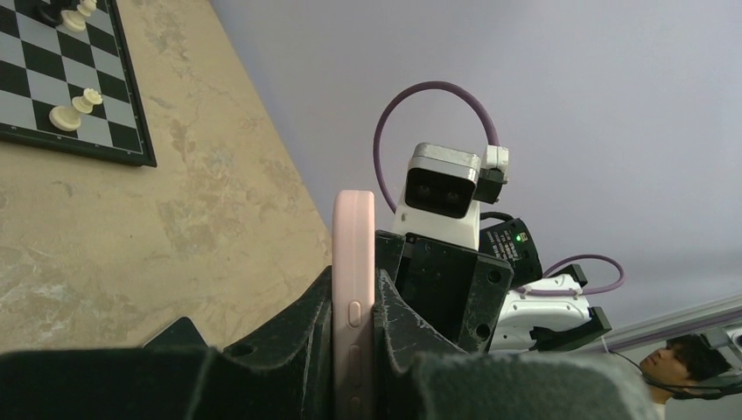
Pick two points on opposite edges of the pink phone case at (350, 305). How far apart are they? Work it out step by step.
Actual size ≈ 1.1 cm
Endpoints: (332, 305), (372, 305)
Size in the image = 372 - 332 = 40 px
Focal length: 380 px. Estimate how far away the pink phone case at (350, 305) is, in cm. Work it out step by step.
Depth = focal length · actual size / size in the image = 380 · 1.1 / 40 = 10.5 cm
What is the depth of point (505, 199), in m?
0.76
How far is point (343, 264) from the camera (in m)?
0.11
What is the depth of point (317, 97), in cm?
80.7
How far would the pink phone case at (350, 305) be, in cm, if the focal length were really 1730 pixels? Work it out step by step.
Depth = focal length · actual size / size in the image = 1730 · 1.1 / 40 = 47.6 cm
